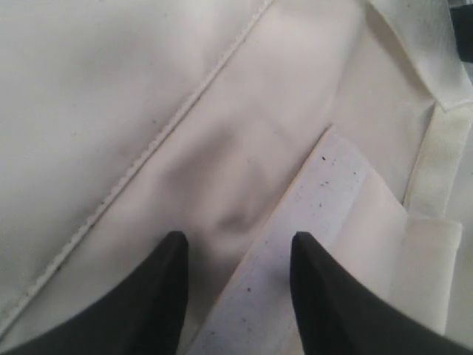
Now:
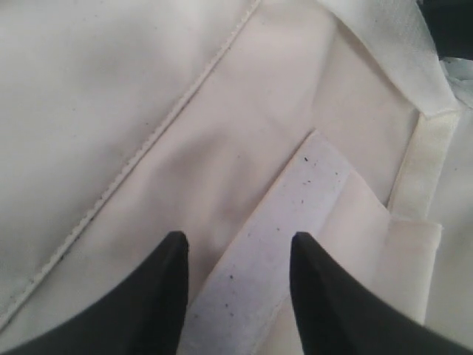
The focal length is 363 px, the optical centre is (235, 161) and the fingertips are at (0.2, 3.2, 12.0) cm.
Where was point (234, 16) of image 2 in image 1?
[251, 5]
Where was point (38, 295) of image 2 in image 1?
[33, 309]
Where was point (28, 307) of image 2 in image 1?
[21, 322]
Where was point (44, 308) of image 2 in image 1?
[39, 323]
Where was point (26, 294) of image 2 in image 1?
[20, 308]
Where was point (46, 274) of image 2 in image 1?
[42, 287]
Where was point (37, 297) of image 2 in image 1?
[31, 311]
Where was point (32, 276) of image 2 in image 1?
[27, 288]
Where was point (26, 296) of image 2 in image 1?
[20, 311]
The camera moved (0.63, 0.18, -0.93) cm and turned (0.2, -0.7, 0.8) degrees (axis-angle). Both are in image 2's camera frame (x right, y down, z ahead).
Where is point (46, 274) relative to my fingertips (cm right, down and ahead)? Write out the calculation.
In image 1: (42, 287)
Lens distortion: small
With the camera's turn undone = (42, 287) rotated by (-0.2, 0.7, -0.8) degrees = (49, 290)
Shift in y = 290 − 274 = 16 px
Pixels from centre = 290 − 161 = 129 px
Depth = (focal length × move down − pixels from centre × move ahead) ÷ shift = (363 × 0.18 − 129 × (-0.93)) ÷ 16 = (65.34 − (-119.97)) ÷ 16 = 185.31 ÷ 16 = 11.6 cm
Right of the camera = (x − centre x) × depth ÷ focal length = (46 − 235) × 11.6 ÷ 363 = -6.0 cm
Down from the camera = (y − centre y) × depth ÷ focal length = (274 − 161) × 11.6 ÷ 363 = 3.6 cm
Offset = (right, down, depth) − fingertips = (-6.0, 3.6, 11.6) − (0.2, 3.2, 12.0) = (-6.2, 0.4, -0.4) cm
Would closing now pinch that exact spot? no
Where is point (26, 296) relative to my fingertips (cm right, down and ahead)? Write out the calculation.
In image 1: (20, 311)
Lens distortion: small
With the camera's turn undone = (20, 311) rotated by (-0.2, 0.7, -0.8) degrees = (28, 314)
Shift in y = 314 − 296 = 18 px
Pixels from centre = 314 − 161 = 153 px
Depth = (focal length × move down − pixels from centre × move ahead) ÷ shift = (363 × 0.18 − 153 × (-0.93)) ÷ 18 = (65.34 − (-142.29)) ÷ 18 = 207.63 ÷ 18 = 11.5 cm
Right of the camera = (x − centre x) × depth ÷ focal length = (26 − 235) × 11.5 ÷ 363 = -6.6 cm
Down from the camera = (y − centre y) × depth ÷ focal length = (296 − 161) × 11.5 ÷ 363 = 4.3 cm
Offset = (right, down, depth) − fingertips = (-6.6, 4.3, 11.5) − (0.2, 3.2, 12.0) = (-6.8, 1.1, -0.5) cm
Would closing now pinch that exact spot? no
